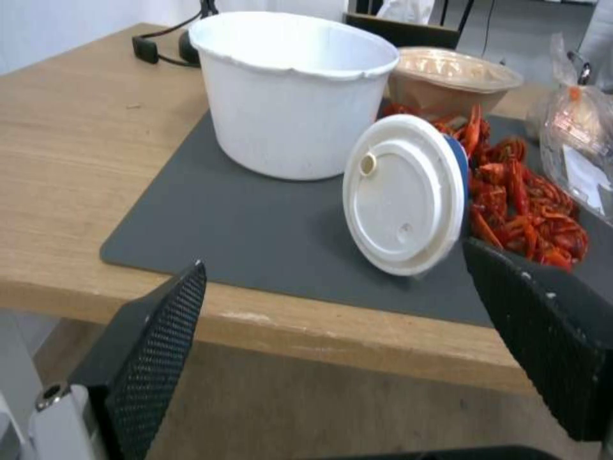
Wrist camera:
Q1. what is distance between the spot at pixel (545, 342) and the spot at pixel (221, 140)
Report lengths in centimeters.
A1. 30.9 centimetres

Q2. At which pixel can you see the blue-white cup, and how far away, in centimeters?
A2. (405, 191), 20.8 centimetres

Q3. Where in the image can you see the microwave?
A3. no microwave visible

